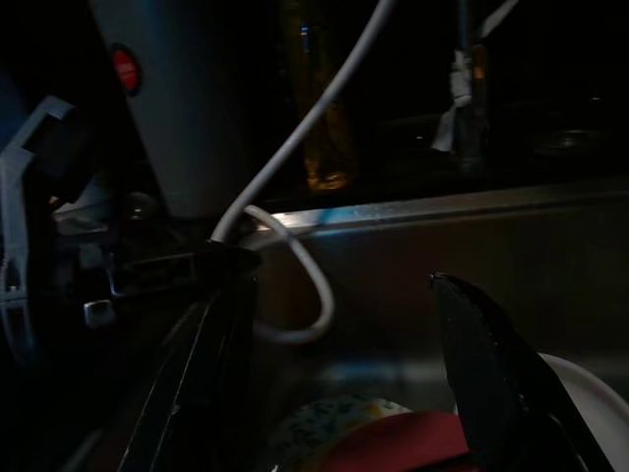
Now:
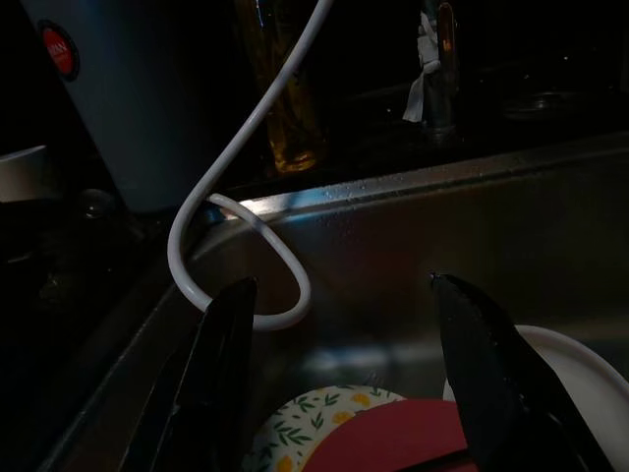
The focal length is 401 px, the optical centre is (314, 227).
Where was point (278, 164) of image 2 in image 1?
[311, 181]
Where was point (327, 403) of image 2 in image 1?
[340, 411]
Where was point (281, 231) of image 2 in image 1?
[310, 245]
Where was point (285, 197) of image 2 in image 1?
[316, 213]
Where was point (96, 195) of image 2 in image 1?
[141, 198]
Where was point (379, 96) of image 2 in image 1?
[411, 124]
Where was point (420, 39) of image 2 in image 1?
[453, 75]
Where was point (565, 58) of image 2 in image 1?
[594, 99]
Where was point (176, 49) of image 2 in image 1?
[228, 72]
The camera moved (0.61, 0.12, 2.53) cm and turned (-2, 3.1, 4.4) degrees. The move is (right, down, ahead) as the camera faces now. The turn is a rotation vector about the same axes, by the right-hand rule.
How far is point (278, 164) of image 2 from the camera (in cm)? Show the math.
In image 1: (311, 181)
Lens distortion: small
Corrected for the turn = (311, 181) rotated by (2, -3.1, -4.4) degrees = (285, 168)
Shift in x = 285 − 278 = 7 px, too small to triangulate
Depth by eye ≈ 43.1 cm
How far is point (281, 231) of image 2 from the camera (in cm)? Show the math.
In image 1: (310, 245)
Lens distortion: small
Corrected for the turn = (310, 245) rotated by (2, -3.1, -4.4) degrees = (289, 232)
Shift in x = 289 − 281 = 8 px, too small to triangulate
Depth by eye ≈ 40.3 cm
